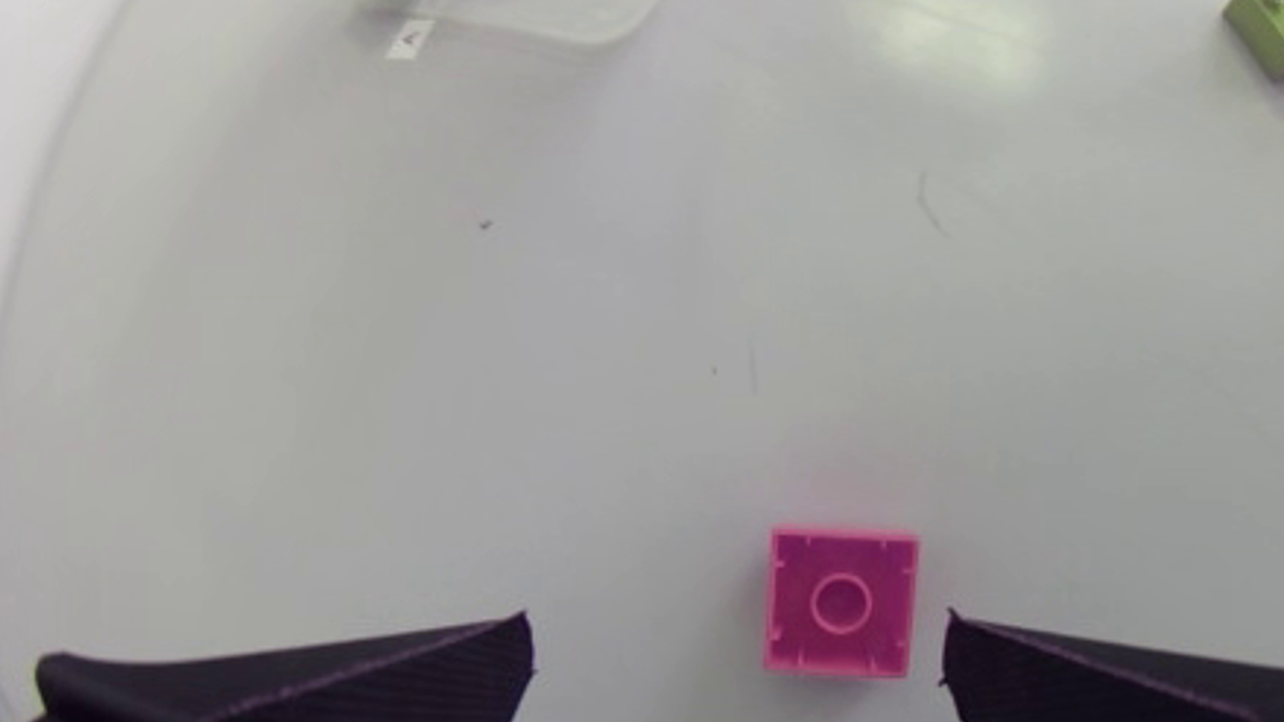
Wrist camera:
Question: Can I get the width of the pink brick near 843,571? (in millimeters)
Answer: 31 millimeters

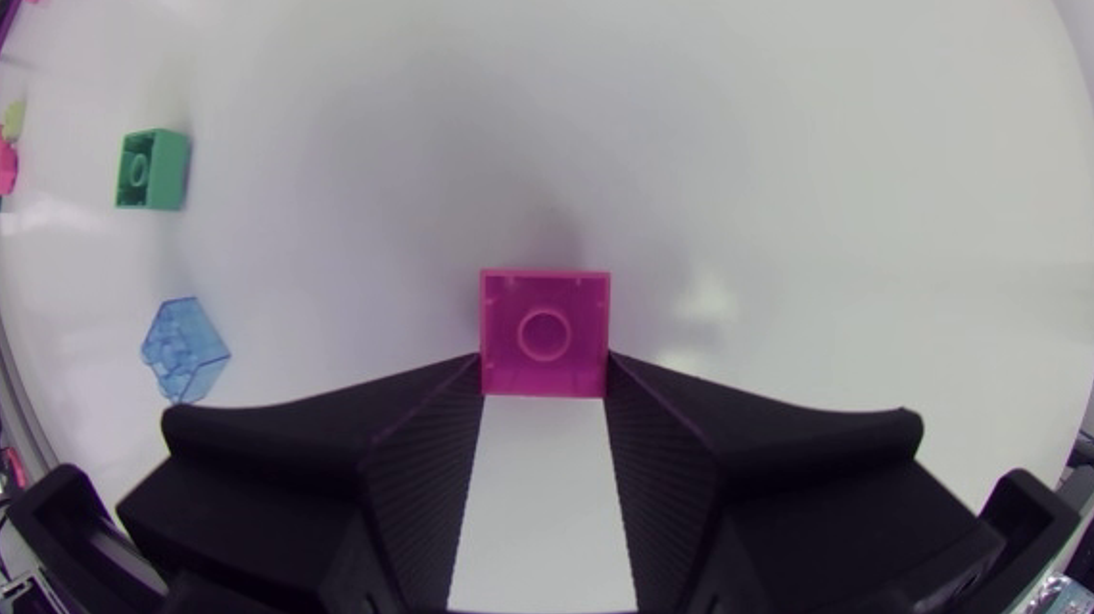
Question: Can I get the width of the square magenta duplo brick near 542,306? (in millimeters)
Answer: 29 millimeters

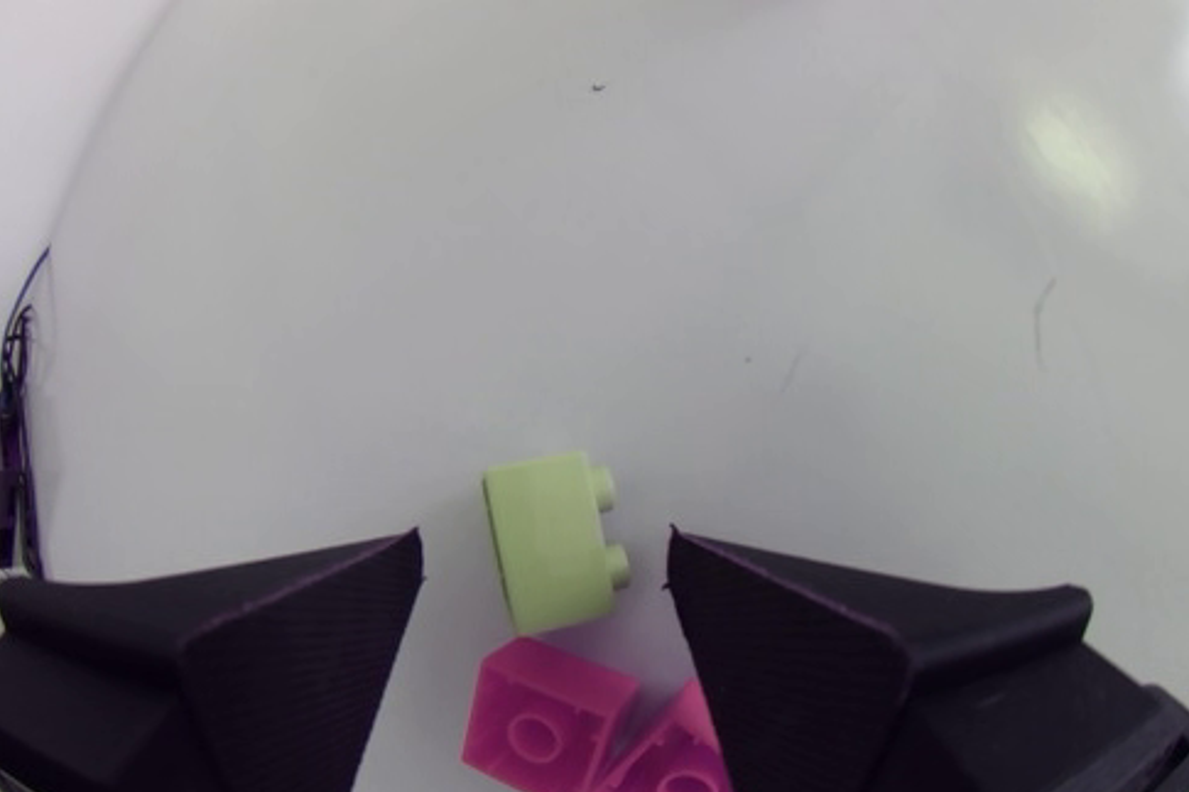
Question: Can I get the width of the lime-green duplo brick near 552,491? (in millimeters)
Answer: 19 millimeters

